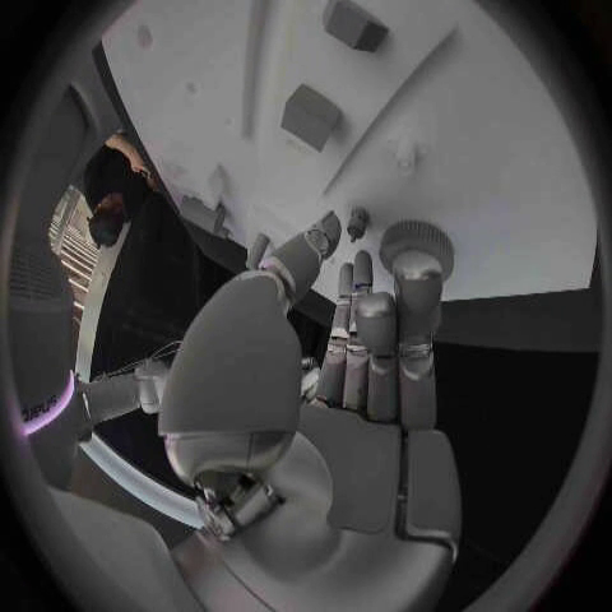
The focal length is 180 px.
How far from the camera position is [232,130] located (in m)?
0.087

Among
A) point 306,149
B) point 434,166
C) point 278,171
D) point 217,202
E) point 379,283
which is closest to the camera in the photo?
point 434,166

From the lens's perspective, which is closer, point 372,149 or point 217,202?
point 372,149

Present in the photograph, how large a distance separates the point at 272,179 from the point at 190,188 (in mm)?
117

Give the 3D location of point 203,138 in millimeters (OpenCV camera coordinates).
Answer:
(-88, -113, 103)

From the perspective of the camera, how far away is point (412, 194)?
0.287 feet

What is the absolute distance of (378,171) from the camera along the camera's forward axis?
0.087 meters

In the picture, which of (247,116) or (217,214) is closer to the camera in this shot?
(247,116)

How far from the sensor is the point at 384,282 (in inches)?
7.98

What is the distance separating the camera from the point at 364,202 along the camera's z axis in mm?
114

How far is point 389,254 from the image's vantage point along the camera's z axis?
0.130 metres

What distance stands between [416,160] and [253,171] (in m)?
0.123

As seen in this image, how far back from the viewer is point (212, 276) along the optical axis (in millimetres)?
1257

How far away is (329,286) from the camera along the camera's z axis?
30.2 centimetres

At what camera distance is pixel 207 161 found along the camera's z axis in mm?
124

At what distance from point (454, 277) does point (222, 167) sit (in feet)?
0.761

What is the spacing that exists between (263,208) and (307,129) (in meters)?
0.118

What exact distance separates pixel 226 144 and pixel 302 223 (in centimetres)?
9.2

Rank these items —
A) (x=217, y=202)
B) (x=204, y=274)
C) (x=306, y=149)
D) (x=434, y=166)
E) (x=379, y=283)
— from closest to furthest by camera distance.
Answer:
(x=434, y=166)
(x=306, y=149)
(x=217, y=202)
(x=379, y=283)
(x=204, y=274)

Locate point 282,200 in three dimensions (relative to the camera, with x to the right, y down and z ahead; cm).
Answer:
(-2.4, -7.6, 14.5)

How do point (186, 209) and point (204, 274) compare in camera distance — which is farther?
point (204, 274)

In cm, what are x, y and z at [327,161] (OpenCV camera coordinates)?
(1.1, -6.8, 8.9)

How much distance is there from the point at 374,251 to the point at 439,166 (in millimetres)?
98
